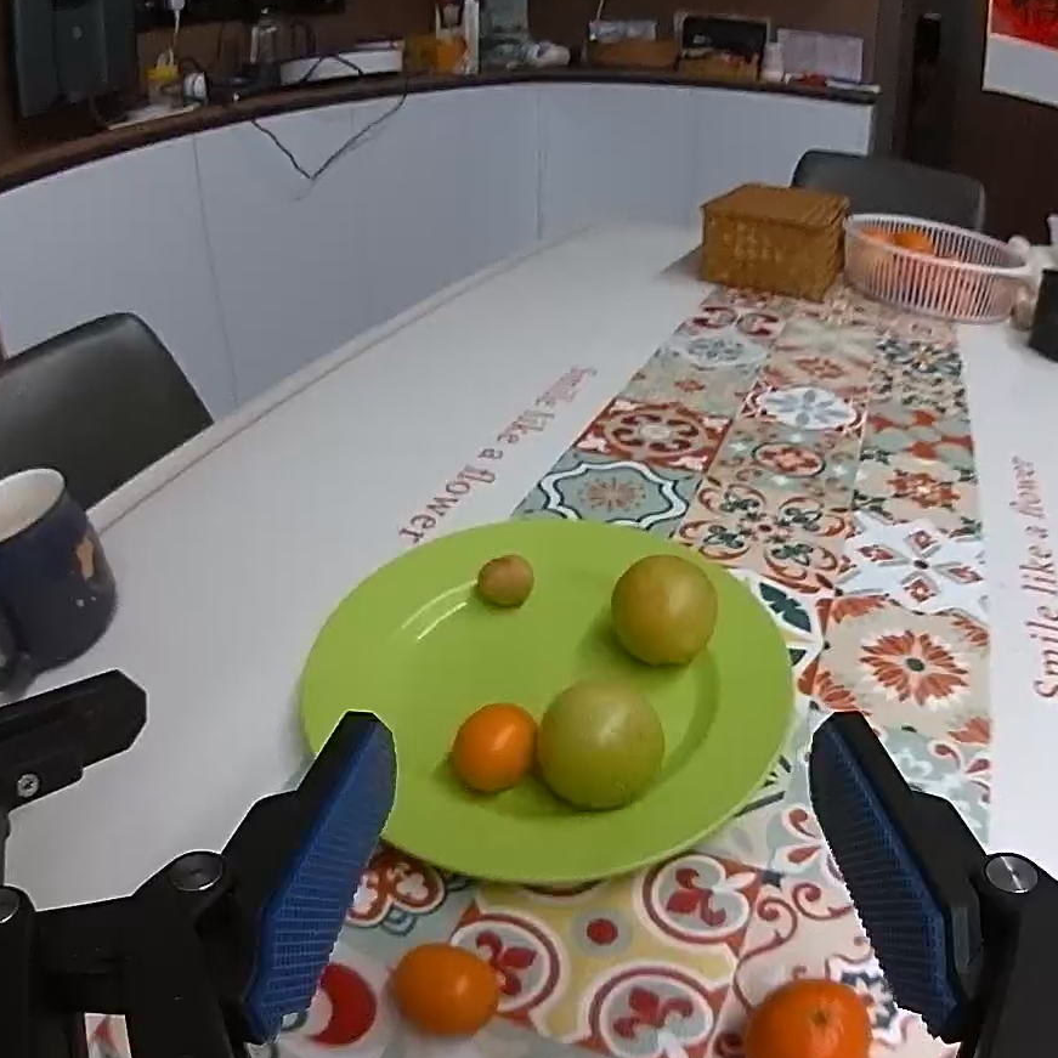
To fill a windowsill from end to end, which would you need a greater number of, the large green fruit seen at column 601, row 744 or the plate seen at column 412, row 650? the large green fruit
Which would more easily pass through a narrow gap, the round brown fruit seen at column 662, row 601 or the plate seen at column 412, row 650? the round brown fruit
